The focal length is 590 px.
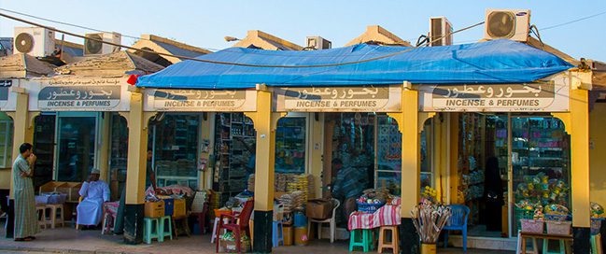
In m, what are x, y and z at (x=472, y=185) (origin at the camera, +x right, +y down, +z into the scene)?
(3.51, 1.20, 12.13)

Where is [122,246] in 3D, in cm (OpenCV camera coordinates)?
(-321, 214, 1048)

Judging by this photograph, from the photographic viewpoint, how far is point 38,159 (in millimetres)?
14352

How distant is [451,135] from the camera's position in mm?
11547

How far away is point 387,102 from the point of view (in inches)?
371

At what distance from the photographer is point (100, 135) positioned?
46.7ft

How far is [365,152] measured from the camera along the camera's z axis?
39.5 ft

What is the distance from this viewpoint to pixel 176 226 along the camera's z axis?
12000 mm

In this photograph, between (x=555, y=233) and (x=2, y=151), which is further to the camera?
(x=2, y=151)

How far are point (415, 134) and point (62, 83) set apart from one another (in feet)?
22.7

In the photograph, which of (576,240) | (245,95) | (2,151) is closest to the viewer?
(576,240)

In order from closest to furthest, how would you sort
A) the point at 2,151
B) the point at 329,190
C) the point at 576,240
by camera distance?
the point at 576,240, the point at 329,190, the point at 2,151

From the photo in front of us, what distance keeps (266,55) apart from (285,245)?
145 inches

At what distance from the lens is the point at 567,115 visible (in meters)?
8.52

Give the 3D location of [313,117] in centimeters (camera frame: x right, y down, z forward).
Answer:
(22, -21, 1238)

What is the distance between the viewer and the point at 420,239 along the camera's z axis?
9.28 metres

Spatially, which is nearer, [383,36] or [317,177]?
[317,177]

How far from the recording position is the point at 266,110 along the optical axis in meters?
10.0

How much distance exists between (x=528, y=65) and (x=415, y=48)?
2.38m

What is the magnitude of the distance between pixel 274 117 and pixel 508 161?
4.40m

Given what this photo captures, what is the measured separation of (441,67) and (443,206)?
2509mm

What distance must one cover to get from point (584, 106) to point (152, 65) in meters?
8.59

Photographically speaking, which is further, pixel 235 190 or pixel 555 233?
pixel 235 190
